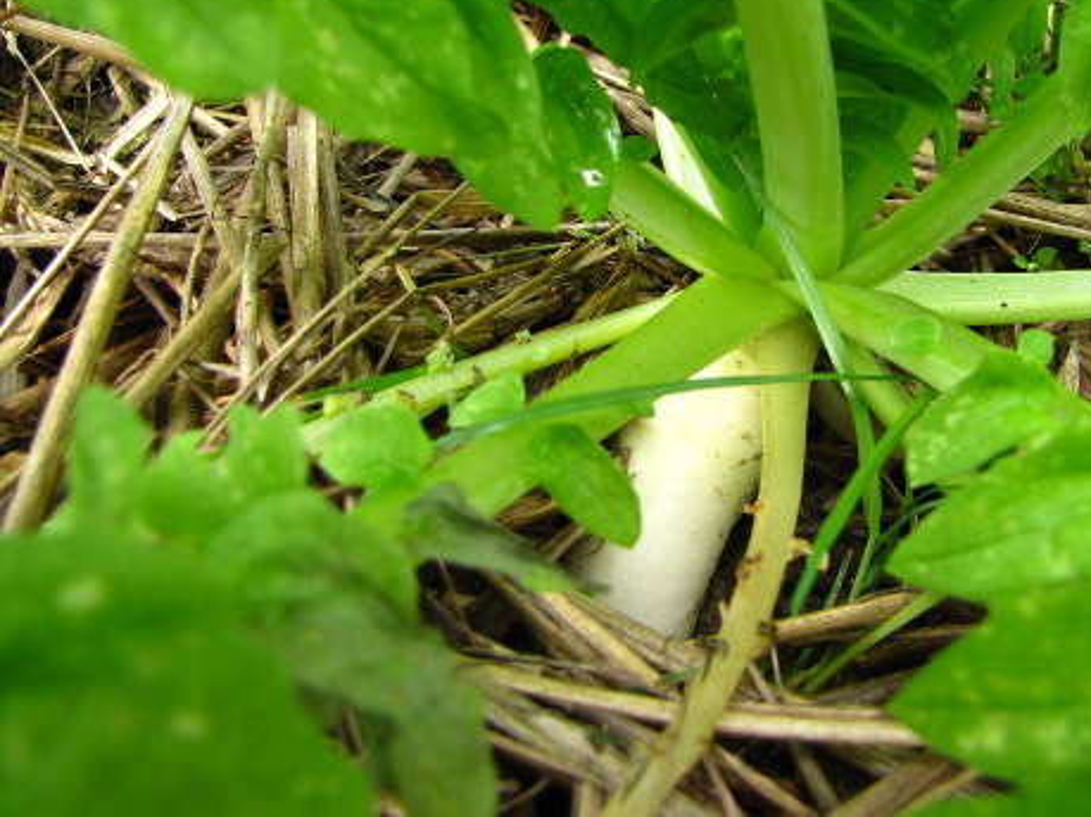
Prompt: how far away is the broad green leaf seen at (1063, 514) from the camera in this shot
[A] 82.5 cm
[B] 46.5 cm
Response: B

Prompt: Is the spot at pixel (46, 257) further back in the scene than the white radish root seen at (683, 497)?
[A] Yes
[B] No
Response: A

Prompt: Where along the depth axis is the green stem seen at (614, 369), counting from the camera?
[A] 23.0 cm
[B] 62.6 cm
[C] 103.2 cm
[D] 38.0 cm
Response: B

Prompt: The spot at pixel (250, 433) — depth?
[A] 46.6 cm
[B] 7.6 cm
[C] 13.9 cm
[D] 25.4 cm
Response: A

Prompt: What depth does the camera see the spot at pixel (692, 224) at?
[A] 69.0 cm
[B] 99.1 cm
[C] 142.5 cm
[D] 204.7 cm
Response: A

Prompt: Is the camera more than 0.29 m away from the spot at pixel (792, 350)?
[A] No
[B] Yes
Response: B

